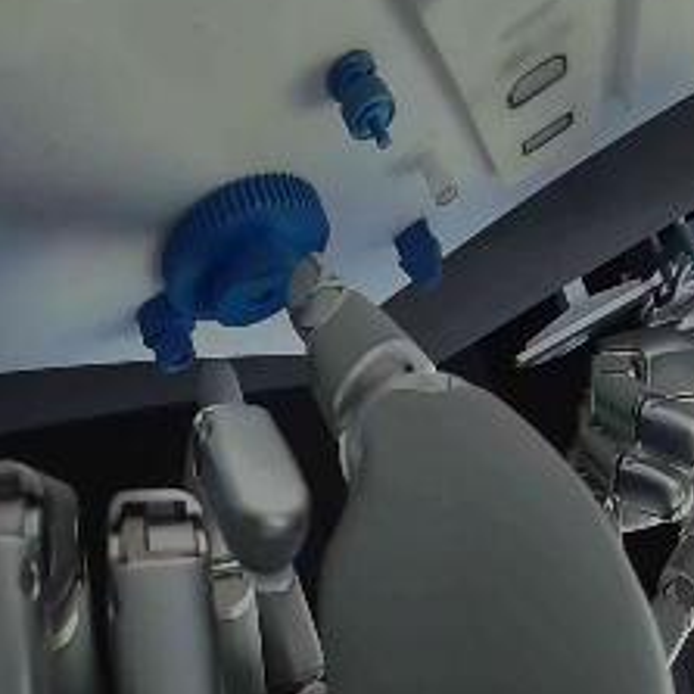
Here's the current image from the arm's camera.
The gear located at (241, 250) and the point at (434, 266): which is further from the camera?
the point at (434, 266)
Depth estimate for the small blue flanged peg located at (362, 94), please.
10.3 cm
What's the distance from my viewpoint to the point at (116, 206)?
10.6 cm
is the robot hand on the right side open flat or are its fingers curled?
Its fingers look curled.
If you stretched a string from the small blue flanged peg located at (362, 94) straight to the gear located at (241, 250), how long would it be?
5.5 cm
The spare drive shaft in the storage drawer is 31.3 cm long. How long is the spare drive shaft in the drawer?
The spare drive shaft is 31.3 cm long.
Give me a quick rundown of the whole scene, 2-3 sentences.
A grey robotic hand is reaching toward blue plastic parts on a pale surface, with its thumb at a large ribbed gear. Smaller blue parts and a short pale peg are nearby. Part of another robotic hand shows at the right, against a dark background.
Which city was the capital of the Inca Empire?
Cusco was the capital of the Inca Empire.
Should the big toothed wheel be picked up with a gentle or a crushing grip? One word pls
Gentle
